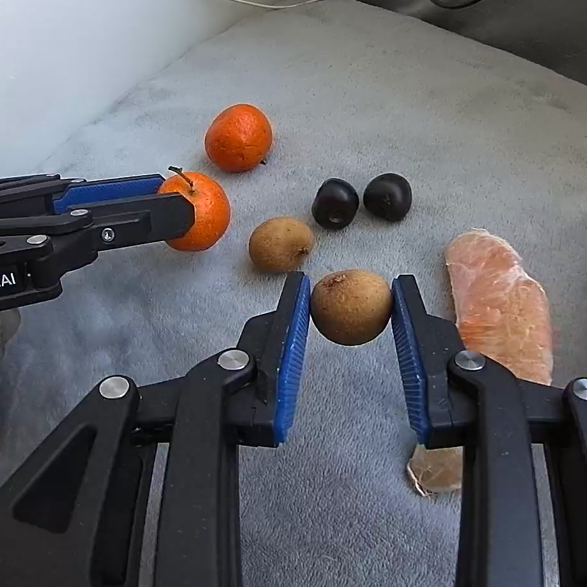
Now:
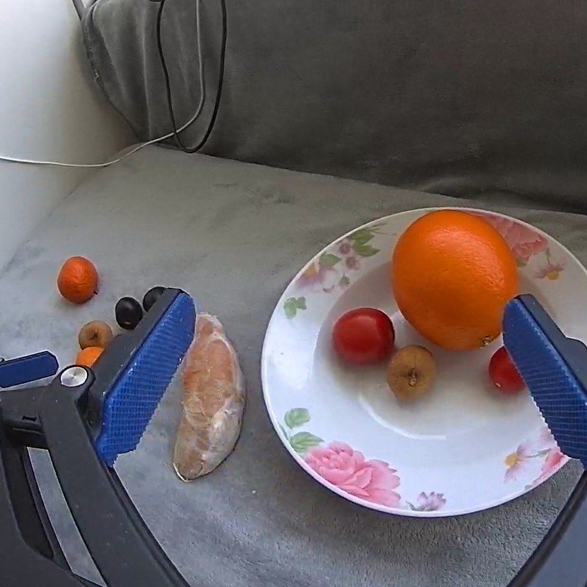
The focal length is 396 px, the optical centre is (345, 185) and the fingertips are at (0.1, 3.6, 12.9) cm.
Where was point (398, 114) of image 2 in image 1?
out of view
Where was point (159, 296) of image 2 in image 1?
[394, 190]
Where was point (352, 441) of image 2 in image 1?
out of view
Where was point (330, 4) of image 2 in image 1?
out of view
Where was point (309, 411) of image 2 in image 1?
out of view
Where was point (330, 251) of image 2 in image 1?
out of view
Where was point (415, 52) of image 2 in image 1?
out of view
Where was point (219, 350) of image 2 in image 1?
[535, 297]
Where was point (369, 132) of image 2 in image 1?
out of view
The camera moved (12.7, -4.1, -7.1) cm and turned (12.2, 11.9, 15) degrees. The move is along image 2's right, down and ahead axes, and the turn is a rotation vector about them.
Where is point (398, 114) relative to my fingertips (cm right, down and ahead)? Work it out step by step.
Match in image 1: out of view, so can't triangulate
Depth ~ 29.5 cm
Right of the camera = (x - centre x) * depth / focal length = (398 - 345) * 29.5 / 396 = 3.9 cm
Down from the camera = (y - centre y) * depth / focal length = (114 - 185) * 29.5 / 396 = -5.3 cm
Offset = (right, down, depth) - fingertips = (3.9, -5.3, 29.5) - (0.1, 3.6, 12.9) = (3.8, -8.9, 16.6) cm
If I closed now, would that point be between the fingertips? no
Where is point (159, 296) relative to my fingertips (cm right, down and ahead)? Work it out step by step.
Match in image 1: (394, 190)
Lens distortion: too large to triangulate
Depth ~ 25.4 cm
Right of the camera ~ -13.4 cm
Down from the camera ~ 8.0 cm
Offset = (right, down, depth) - fingertips = (-13.4, 8.0, 25.4) - (0.1, 3.6, 12.9) = (-13.5, 4.4, 12.5) cm
If I closed now, would that point be between the fingertips? no
